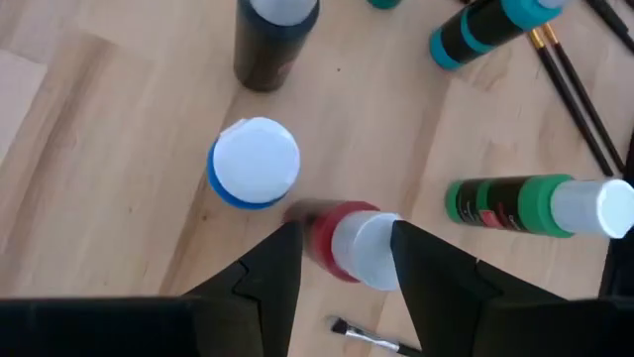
<question>If someone said the camera shows the white cap at pixel column 590, row 203 on the gripper's left, would you disagree or agree?</question>
<answer>Disagree.</answer>
<question>Viewed from the camera, which direction does the white cap at pixel column 590, row 203 move if it trades places with the dark bottle at pixel column 273, row 21: right or left?</question>
<answer>Left.</answer>
